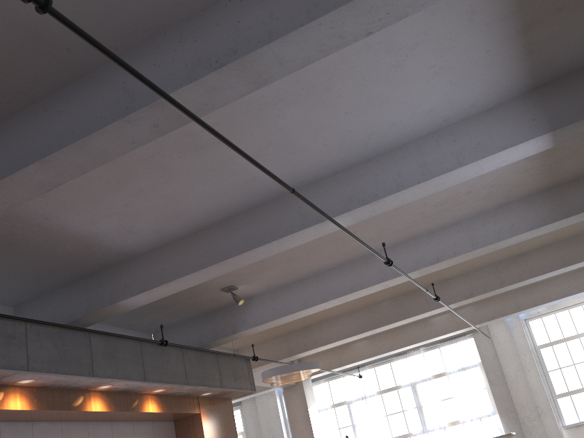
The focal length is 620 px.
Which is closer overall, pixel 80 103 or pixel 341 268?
pixel 80 103

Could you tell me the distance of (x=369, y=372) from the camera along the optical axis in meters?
17.7

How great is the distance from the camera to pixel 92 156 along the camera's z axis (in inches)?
185

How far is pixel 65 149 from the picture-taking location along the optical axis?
4.55m

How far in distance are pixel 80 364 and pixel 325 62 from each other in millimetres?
4907

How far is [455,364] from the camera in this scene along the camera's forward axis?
16615mm

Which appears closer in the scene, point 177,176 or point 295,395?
point 177,176

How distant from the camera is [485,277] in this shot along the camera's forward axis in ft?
37.6

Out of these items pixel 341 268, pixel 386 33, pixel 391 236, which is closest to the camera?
pixel 386 33

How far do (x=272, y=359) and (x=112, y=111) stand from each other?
9326mm

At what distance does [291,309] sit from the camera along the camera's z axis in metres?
9.84

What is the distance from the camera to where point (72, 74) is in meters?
4.61

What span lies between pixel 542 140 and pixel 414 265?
350 cm

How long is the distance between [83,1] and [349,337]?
943cm

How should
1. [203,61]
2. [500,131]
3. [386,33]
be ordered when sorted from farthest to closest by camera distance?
[500,131] > [386,33] > [203,61]

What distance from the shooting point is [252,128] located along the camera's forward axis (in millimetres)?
5710

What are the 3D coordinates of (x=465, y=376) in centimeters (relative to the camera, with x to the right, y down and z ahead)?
(474, 430, 1644)

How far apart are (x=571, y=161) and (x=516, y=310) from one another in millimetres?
6647

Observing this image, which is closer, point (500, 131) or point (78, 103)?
point (78, 103)

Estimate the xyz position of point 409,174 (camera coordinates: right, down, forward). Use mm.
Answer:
(1229, -462, 6433)

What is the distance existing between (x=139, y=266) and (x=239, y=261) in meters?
1.33

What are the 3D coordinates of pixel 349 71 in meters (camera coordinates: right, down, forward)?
(0.48, -1.24, 5.24)

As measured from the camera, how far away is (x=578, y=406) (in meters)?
15.2
